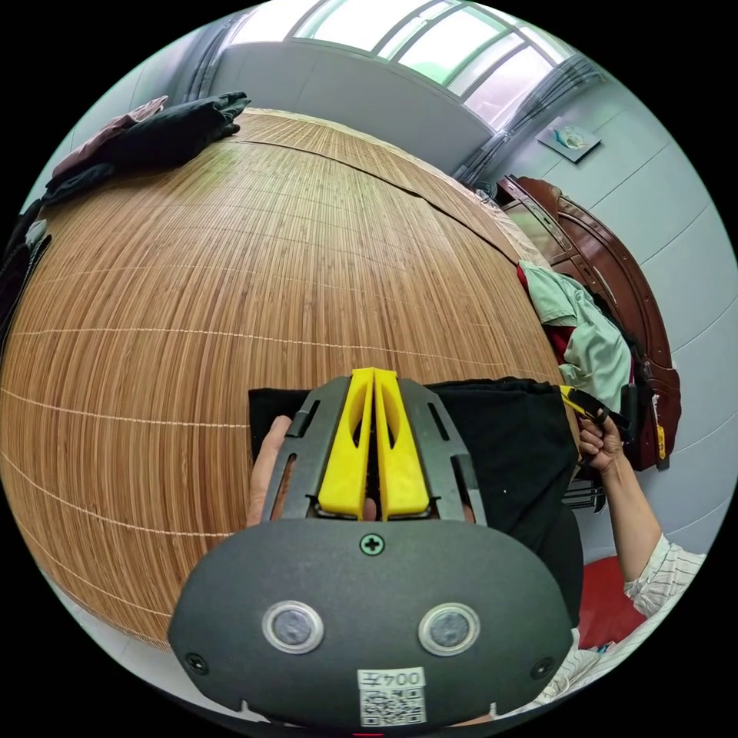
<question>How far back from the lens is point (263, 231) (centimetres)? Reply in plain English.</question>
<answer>Point (263, 231) sits 17.6 cm from the camera.</answer>
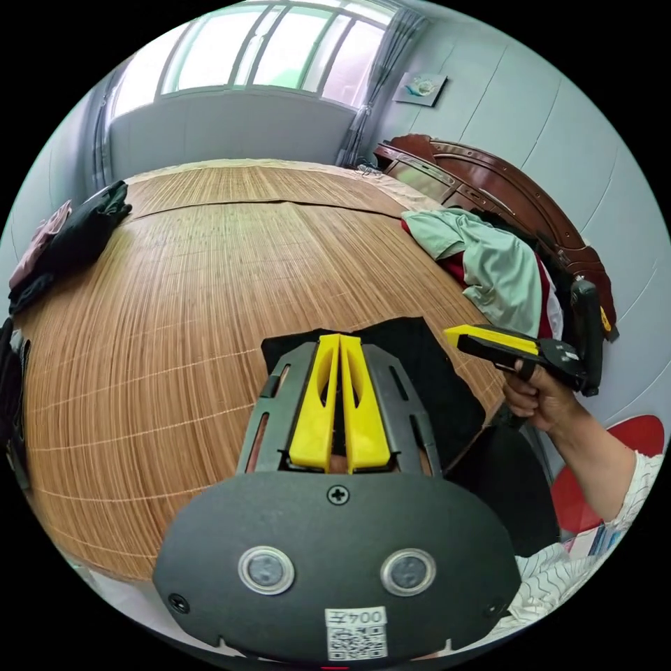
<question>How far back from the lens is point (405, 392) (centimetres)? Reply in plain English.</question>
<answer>Point (405, 392) sits 8.3 cm from the camera.</answer>
